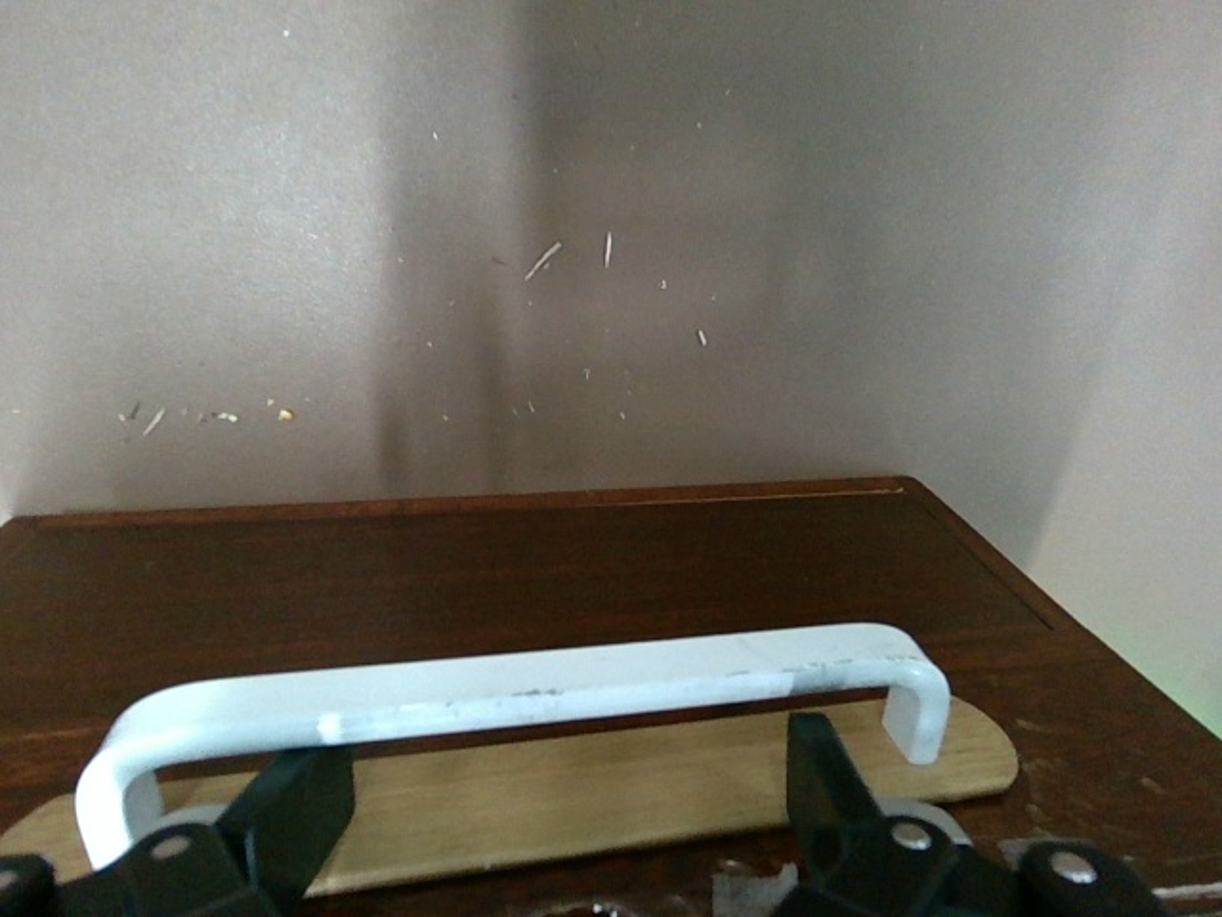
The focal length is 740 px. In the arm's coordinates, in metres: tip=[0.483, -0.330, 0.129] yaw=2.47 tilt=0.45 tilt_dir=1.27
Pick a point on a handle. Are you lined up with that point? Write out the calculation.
Handle: at (197, 721)
Where the gripper would land: (570, 746)
Gap right in the picture ≈ -0.061 m
Gap up in the picture ≈ 0.043 m
Picture right, in the arm's axes = (cos(yaw), sin(yaw)) = (cos(2.47), sin(2.47)) = (-0.783, 0.622)
Picture up, in the arm's axes = (-sin(yaw), cos(yaw)) = (-0.622, -0.783)
Move = gap right · picture right + gap up · picture up = -0.061 · (-0.783, 0.622) + 0.043 · (-0.622, -0.783) = (0.021, -0.072) m
New position = tip + move = (0.483, -0.330) + (0.021, -0.072) = (0.504, -0.402) m
Length of the move = √(0.021² + (-0.072)²) = 0.075 m
Lined up (within 0.02 m)? 0.075 ≥ 0.02, so no
